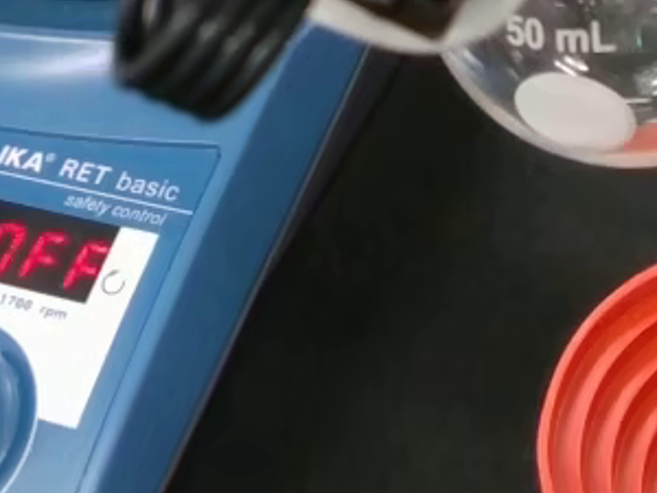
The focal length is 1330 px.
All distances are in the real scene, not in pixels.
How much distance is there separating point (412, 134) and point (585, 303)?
0.237 ft

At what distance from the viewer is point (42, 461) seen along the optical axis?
25.1 centimetres

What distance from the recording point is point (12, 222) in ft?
0.90

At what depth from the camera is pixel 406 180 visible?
33.2cm

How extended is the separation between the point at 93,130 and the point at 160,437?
2.55 inches

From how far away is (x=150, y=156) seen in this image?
0.892ft

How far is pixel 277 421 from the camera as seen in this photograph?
0.949 feet

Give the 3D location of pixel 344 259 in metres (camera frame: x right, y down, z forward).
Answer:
(0.004, 0.003, 0.318)

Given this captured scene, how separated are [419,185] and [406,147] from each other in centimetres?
1.4

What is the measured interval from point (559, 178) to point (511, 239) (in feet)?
0.07

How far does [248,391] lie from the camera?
0.30 meters

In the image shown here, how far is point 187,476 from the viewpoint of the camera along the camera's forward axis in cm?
28.4

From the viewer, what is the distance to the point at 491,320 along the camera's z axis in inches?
11.72

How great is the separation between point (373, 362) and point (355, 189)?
0.06 m

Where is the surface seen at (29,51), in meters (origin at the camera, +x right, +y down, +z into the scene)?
(-0.064, -0.042, 0.290)

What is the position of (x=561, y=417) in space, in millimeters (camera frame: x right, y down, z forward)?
(40, 29, 227)

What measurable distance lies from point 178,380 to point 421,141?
108 millimetres

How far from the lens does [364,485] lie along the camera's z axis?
0.28 m
